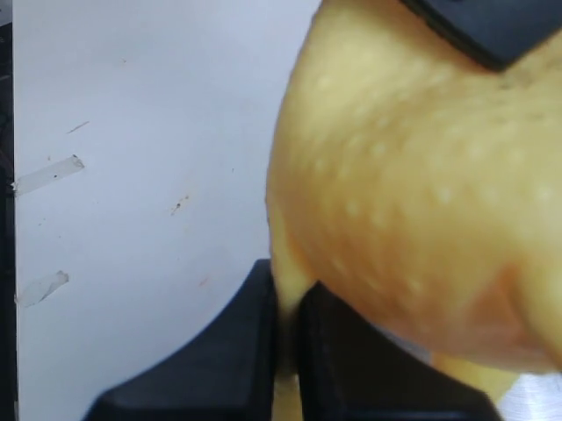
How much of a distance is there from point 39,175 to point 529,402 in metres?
0.414

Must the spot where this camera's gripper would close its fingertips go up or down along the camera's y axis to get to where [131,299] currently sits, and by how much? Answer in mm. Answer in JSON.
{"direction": "down", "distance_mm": 46}

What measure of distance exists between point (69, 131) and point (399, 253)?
0.416 meters

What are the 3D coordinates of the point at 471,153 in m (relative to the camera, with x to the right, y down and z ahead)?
(0.031, -0.006, 0.071)

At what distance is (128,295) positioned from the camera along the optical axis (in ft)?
1.068

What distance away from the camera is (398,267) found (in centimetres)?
7.7

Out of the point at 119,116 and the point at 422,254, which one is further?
the point at 119,116

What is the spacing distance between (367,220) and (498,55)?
3.4 cm

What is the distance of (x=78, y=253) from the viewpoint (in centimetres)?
35.0

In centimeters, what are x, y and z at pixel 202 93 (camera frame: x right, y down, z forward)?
(-7.5, -9.5, 41.7)

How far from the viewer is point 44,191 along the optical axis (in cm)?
38.7

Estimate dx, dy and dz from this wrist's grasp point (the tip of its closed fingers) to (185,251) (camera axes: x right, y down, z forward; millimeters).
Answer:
(-75, 12, 216)

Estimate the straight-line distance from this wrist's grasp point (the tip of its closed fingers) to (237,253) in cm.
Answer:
21.2

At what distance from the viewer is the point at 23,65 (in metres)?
0.483

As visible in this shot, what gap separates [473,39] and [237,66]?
0.376m

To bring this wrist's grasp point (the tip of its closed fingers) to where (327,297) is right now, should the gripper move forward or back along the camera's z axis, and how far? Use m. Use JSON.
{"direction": "back", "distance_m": 0.027}

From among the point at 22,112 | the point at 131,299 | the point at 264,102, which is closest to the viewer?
the point at 131,299

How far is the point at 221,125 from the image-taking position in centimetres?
39.3

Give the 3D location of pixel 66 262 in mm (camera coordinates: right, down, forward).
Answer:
(-170, 56, 347)

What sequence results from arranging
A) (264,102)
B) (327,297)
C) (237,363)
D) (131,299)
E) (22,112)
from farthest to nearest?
(22,112) → (264,102) → (131,299) → (327,297) → (237,363)

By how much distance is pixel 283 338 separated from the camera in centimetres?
10.4

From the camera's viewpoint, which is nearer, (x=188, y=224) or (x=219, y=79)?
(x=188, y=224)

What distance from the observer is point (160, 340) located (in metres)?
0.305

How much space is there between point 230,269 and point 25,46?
38.4 cm

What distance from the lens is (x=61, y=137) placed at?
1.371 feet

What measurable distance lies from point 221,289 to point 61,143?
0.734 feet

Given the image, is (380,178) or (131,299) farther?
(131,299)
